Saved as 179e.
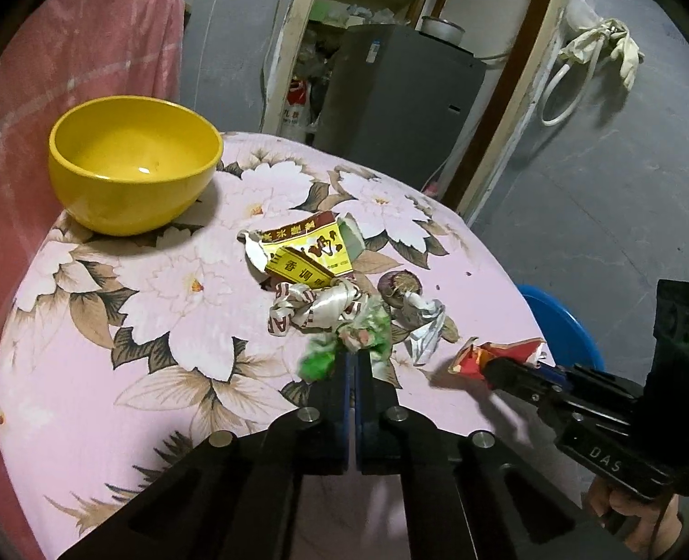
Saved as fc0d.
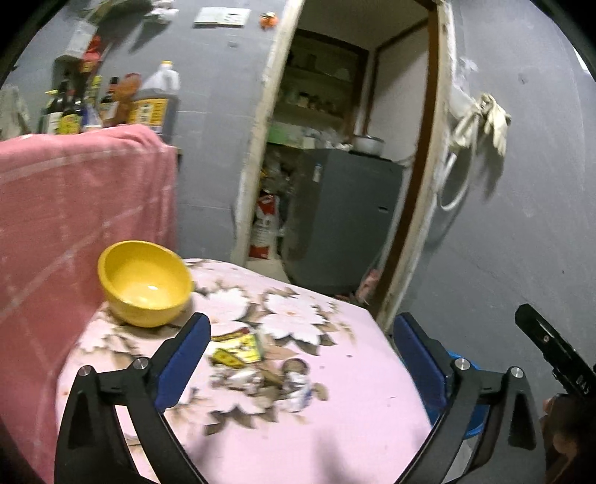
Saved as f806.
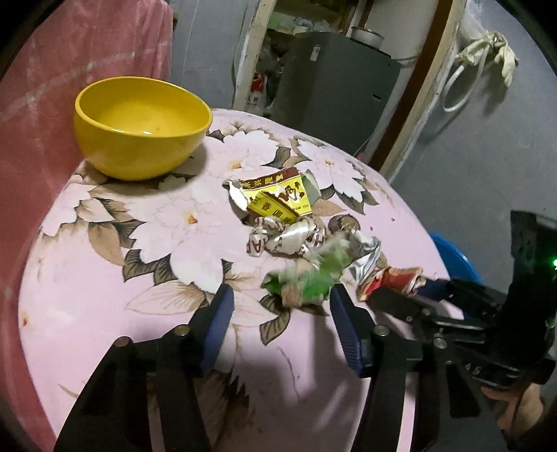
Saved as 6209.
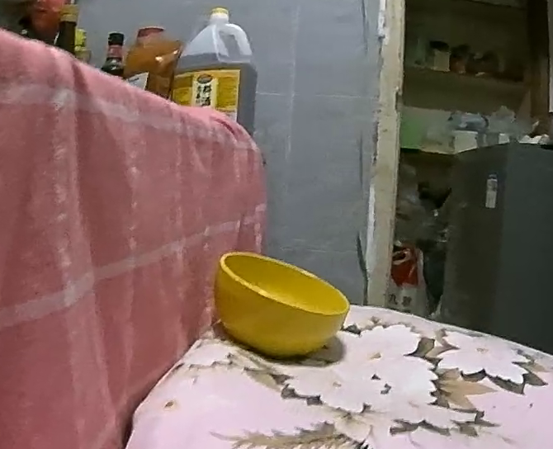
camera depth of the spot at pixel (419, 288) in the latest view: 1856 millimeters
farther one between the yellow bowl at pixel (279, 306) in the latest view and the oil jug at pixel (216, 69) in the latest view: the oil jug
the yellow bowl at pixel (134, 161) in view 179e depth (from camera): 180 millimeters
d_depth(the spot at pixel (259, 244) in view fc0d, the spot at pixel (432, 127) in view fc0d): 924 millimeters
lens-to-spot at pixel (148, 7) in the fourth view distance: 979 millimeters
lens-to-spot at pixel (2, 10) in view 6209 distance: 865 millimeters
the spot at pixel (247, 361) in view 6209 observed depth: 433 millimeters
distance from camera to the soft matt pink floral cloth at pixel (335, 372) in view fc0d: 279 millimeters
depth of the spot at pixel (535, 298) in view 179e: 449 millimeters
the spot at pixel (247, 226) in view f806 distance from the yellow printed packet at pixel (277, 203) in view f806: 32 millimeters
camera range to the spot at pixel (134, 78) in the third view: 146 millimeters
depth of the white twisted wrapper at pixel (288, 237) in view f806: 157 millimeters
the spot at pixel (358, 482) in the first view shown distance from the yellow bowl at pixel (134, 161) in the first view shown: 287 millimeters
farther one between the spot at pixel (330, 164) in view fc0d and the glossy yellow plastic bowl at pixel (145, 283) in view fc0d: the spot at pixel (330, 164) in view fc0d
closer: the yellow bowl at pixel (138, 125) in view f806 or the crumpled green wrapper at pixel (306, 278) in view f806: the crumpled green wrapper
